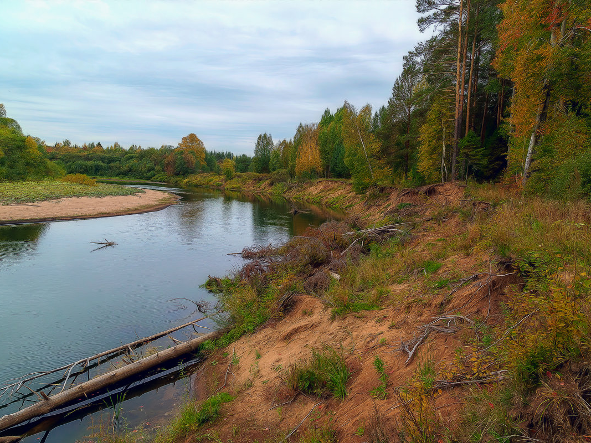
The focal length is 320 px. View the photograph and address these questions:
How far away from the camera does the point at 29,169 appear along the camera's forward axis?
51562 millimetres

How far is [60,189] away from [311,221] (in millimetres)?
33896

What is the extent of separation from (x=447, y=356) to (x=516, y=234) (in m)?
3.78

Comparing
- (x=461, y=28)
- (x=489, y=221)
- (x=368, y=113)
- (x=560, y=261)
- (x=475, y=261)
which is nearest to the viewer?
(x=560, y=261)

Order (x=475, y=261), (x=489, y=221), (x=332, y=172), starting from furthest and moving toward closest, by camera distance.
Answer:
(x=332, y=172), (x=489, y=221), (x=475, y=261)

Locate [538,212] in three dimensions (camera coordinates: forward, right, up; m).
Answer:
(8.20, 6.26, 0.22)

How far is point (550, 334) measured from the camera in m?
3.34

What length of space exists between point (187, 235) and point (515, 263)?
2278 centimetres

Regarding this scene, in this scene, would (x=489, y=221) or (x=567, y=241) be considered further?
(x=489, y=221)

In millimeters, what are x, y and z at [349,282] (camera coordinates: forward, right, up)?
(9938, 1703, -1927)

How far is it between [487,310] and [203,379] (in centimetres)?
650

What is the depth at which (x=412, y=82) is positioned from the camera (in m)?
33.8

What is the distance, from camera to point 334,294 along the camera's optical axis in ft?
28.4

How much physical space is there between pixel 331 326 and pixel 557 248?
15.2 ft

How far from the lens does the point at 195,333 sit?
1002cm

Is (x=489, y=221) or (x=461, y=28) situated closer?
(x=489, y=221)

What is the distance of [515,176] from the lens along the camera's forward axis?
19672 millimetres

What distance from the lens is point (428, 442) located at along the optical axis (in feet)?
10.6

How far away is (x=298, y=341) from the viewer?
7622 mm

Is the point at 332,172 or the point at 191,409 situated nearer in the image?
the point at 191,409

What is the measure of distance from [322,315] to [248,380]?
2.44 metres

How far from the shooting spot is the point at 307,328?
8.07 metres

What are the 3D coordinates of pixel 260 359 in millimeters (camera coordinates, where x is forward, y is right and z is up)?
(7649, -852, -3347)
